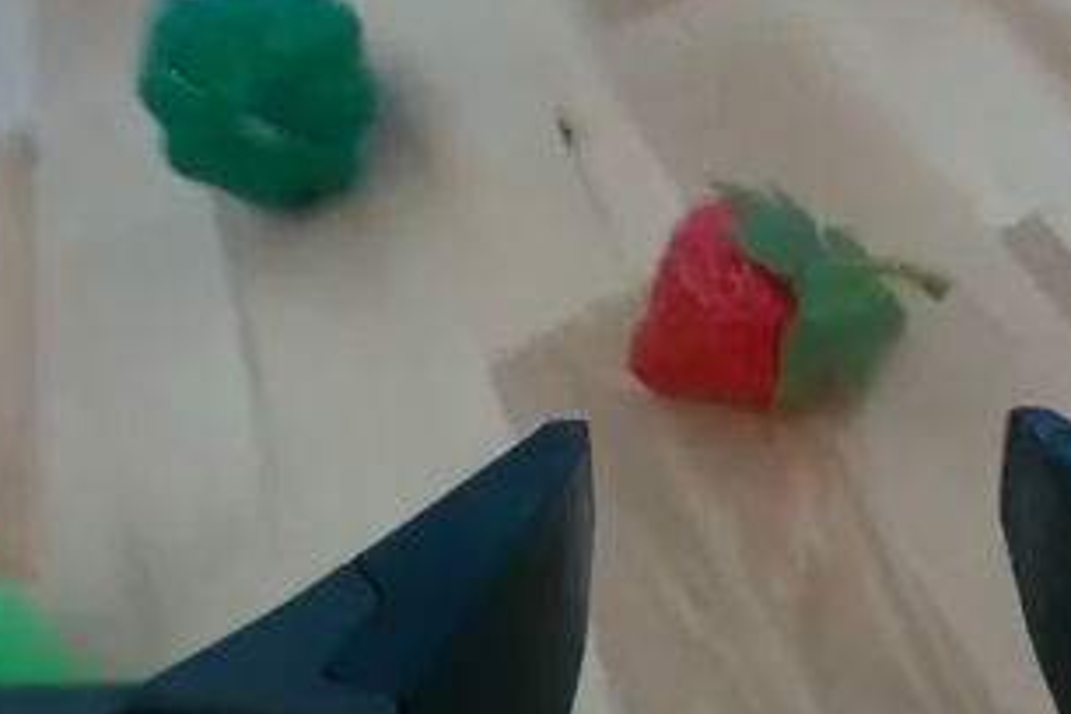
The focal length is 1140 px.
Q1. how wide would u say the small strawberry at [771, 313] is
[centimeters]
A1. 4 cm.

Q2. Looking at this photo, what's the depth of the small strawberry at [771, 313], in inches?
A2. 7 in.

